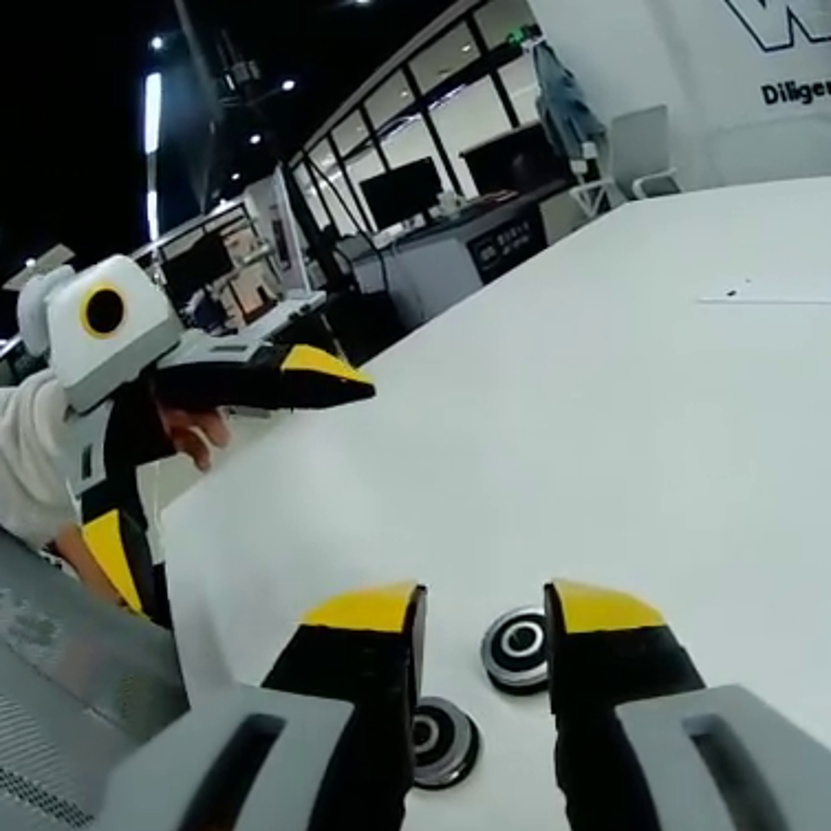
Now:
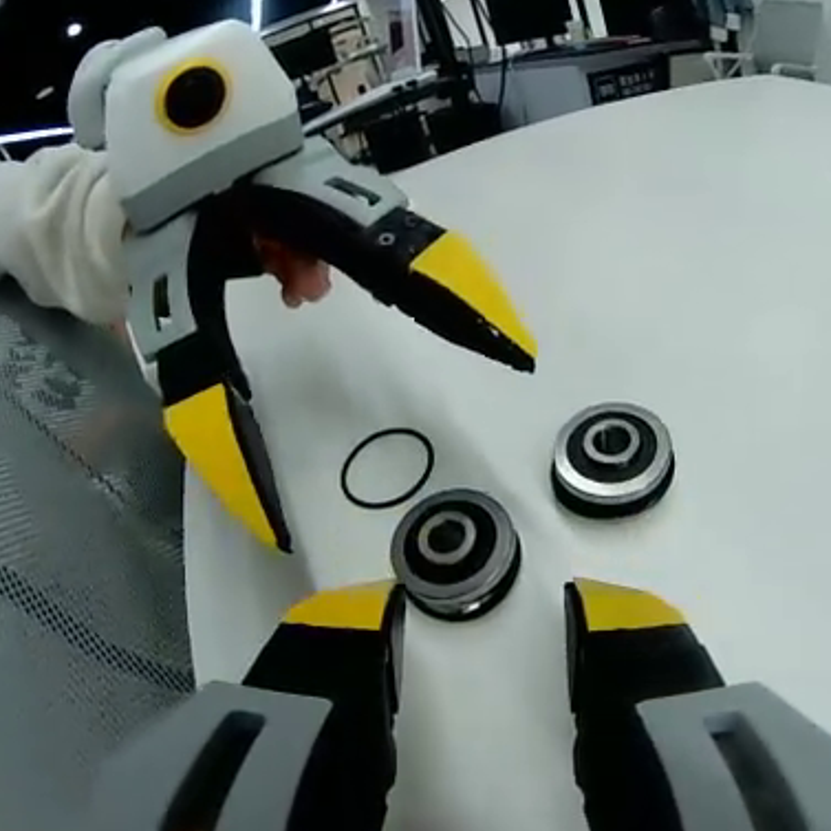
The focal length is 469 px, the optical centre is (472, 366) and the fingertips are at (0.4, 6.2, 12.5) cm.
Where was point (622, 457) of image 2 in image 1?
[532, 650]
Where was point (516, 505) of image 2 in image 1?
[464, 698]
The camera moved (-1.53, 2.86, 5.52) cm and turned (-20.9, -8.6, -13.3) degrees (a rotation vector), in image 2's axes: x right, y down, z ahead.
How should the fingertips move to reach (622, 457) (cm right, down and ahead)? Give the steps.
Same point in image 1: (532, 650)
Lens distortion: too large to triangulate
Depth ≈ 14.3 cm
Right of the camera ≈ 4.8 cm
Down from the camera ≈ 2.9 cm
From the fingertips = (right, down, depth) - fingertips = (4.8, 2.9, 14.3) - (0.4, 6.2, 12.5) = (4.4, -3.3, 1.8) cm
Between the fingers? no
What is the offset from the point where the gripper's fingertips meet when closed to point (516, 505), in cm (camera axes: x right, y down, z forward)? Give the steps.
Same point in image 1: (464, 698)
Lens distortion: too large to triangulate
Depth ≈ 16.4 cm
Right of the camera ≈ 1.6 cm
Down from the camera ≈ 5.0 cm
From the fingertips = (right, down, depth) - fingertips = (1.6, 5.0, 16.4) - (0.4, 6.2, 12.5) = (1.2, -1.2, 3.9) cm
Between the fingers? no
